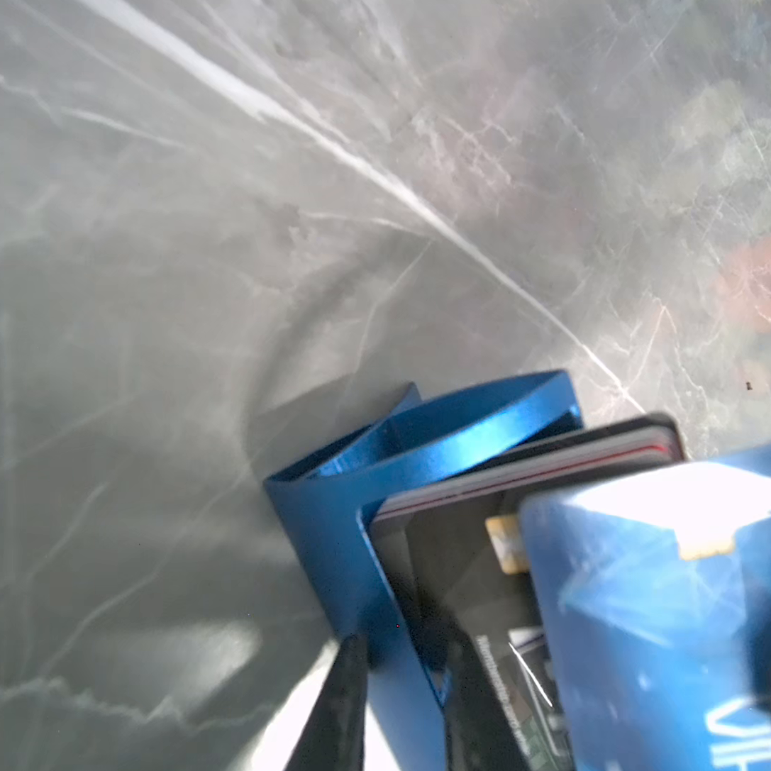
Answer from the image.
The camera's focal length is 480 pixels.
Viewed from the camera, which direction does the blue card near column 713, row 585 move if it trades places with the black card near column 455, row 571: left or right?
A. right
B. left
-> B
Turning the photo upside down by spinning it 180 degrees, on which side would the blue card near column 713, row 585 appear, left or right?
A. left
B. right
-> A
